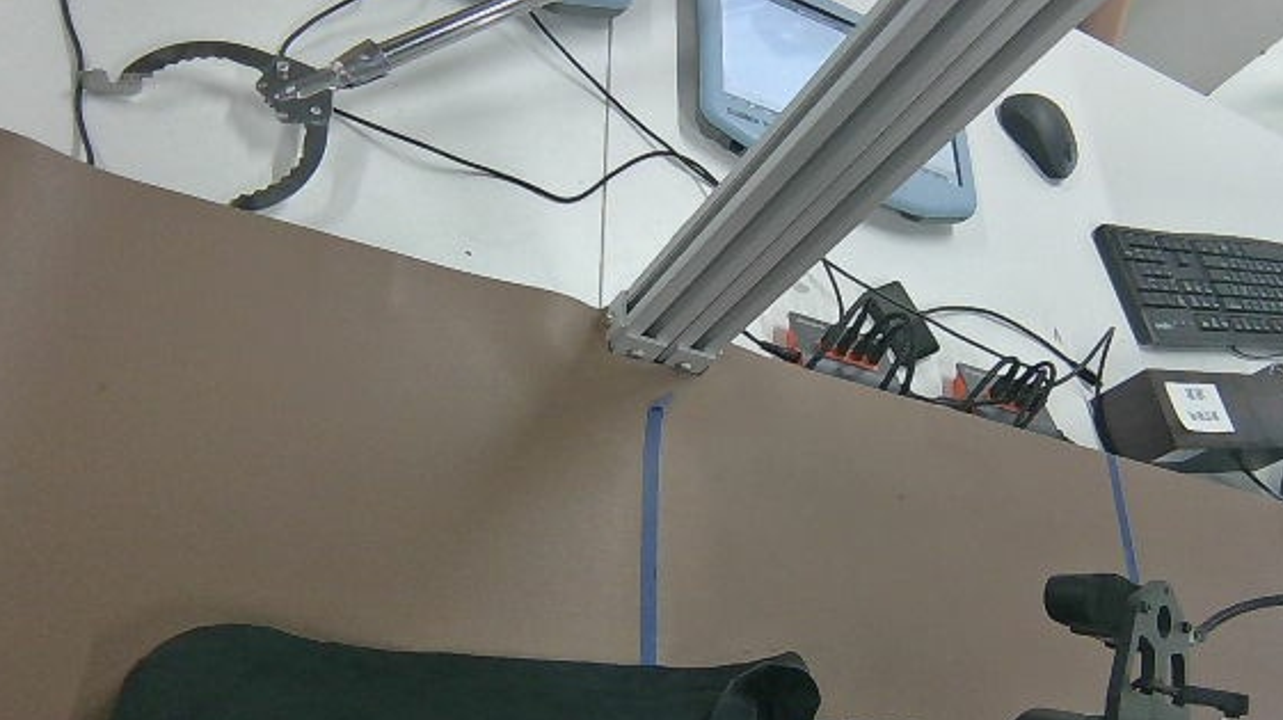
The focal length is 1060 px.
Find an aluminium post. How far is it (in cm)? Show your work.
Pixel: (893, 104)
Endpoints: (862, 17), (964, 128)
Apparent span = √((964 - 862)² + (128 - 17)²) = 151 px
Actual span ≈ 6.7 cm
Distance from the camera = focal length × actual span / apparent span = 1060 × 6.7 / 151 = 47.0 cm
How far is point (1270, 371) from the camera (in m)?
1.093
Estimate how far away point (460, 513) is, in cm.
54.6
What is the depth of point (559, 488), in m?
0.580
